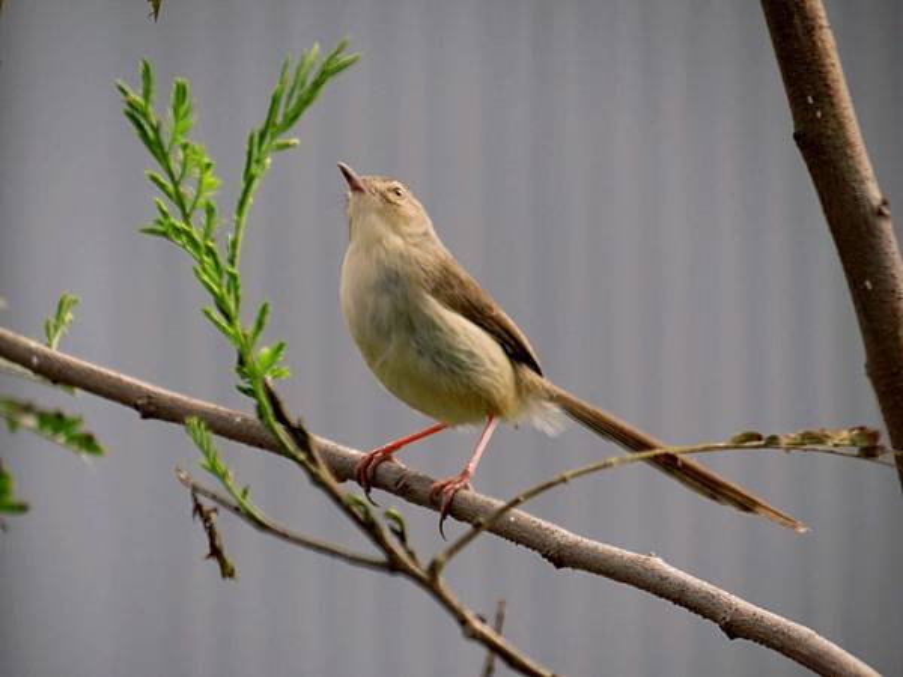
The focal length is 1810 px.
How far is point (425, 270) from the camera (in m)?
0.403
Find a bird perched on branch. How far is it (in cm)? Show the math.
Location: (461, 348)
Opposite edges: (348, 253), (804, 528)
Apparent span = √((804 − 348)² + (528 − 253)²) = 533 px
Physical span ≈ 11.8 cm
Distance = focal length × physical span / apparent span = 1810 × 11.8 / 533 = 40.1 cm
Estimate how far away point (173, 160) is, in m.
0.226
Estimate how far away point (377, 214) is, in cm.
41.6
